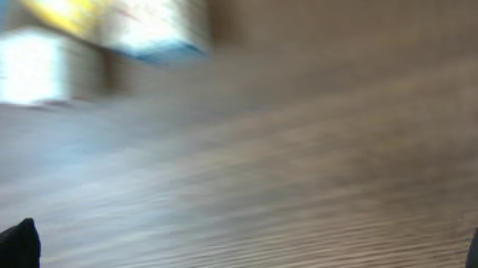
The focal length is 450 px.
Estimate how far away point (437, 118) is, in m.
0.184
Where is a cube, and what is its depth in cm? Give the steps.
Pixel: (43, 66)
Edge pixels: (43, 29), (43, 104)
Size in pixels = 104 - 29 = 75 px
Real size ~ 3.5 cm
Depth = focal length * real size / size in pixels = 450 * 3.5 / 75 = 21.0 cm
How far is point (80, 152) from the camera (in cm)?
22.5
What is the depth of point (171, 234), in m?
0.207
